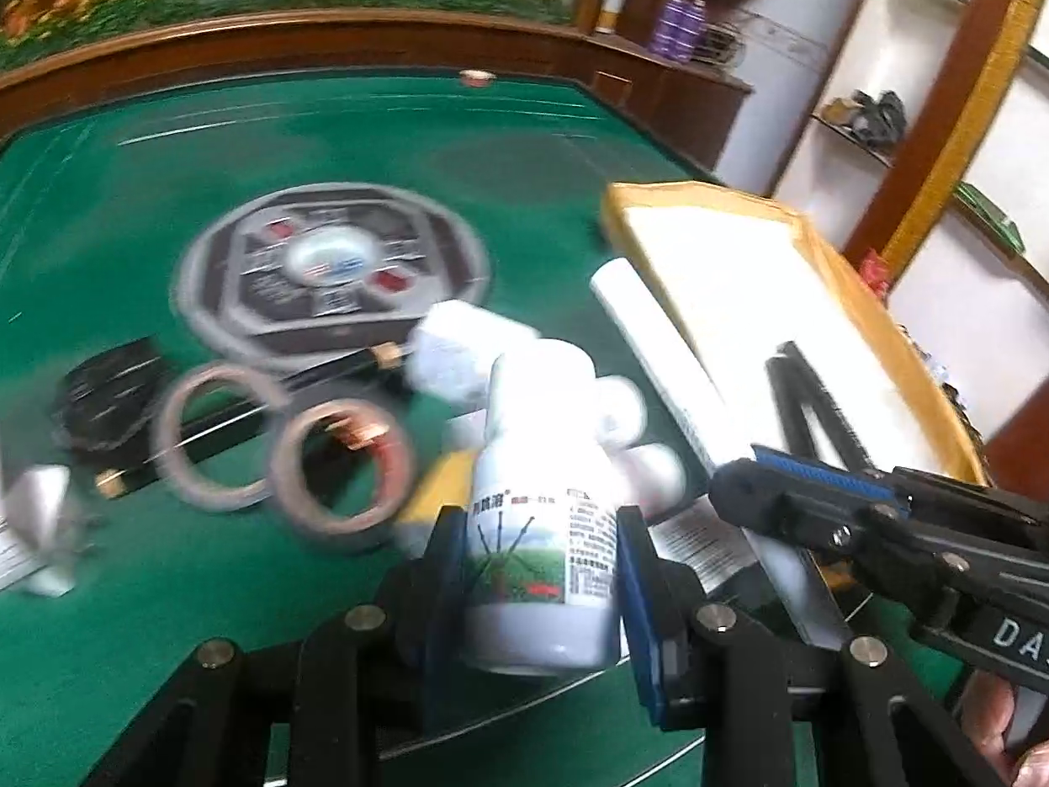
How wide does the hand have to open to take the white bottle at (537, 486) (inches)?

1.2

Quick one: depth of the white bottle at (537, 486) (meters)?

0.105

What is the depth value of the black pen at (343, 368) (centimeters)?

22.1

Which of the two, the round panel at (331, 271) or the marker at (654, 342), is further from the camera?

round panel

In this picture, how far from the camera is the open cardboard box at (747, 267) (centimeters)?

36.5

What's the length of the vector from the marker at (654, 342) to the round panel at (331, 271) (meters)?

0.208

